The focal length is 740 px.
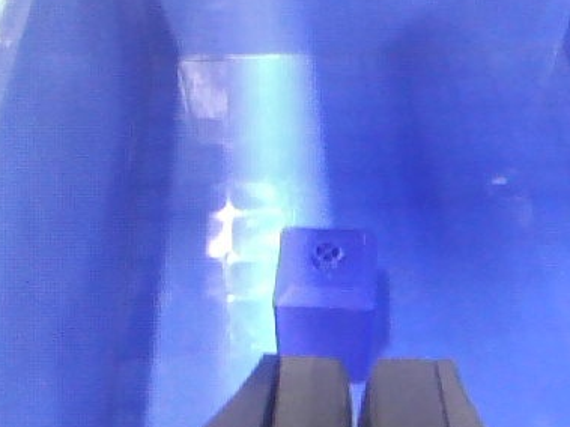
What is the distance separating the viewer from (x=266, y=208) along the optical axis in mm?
450

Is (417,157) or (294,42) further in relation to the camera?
(294,42)

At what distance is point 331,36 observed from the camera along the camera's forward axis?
1.762 ft

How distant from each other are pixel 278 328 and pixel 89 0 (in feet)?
0.65

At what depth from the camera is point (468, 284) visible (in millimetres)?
407

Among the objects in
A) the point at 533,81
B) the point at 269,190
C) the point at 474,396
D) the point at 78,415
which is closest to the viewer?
the point at 78,415

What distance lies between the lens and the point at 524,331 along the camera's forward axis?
38.5 centimetres

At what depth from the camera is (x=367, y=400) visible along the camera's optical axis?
105mm

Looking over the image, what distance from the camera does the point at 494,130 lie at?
0.49 metres

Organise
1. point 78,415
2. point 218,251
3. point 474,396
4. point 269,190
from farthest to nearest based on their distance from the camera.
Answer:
point 269,190
point 218,251
point 474,396
point 78,415

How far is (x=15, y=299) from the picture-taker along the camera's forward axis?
0.27 meters

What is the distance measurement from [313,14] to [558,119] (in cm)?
18.3

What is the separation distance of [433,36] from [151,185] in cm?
23.1

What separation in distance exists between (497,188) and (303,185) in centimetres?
12.0

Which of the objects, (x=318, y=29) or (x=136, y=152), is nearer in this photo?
(x=136, y=152)

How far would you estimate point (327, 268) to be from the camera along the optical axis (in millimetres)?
328

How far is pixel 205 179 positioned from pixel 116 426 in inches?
6.56

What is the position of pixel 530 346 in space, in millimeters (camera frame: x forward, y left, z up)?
(379, -127, -69)

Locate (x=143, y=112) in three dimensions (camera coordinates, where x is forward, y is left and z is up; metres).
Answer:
(0.503, 0.093, 0.067)

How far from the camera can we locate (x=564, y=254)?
16.44 inches

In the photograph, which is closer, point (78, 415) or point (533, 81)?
point (78, 415)

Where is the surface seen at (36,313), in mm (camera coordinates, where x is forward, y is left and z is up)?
(286, 92, -38)

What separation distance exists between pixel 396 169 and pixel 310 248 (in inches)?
5.99
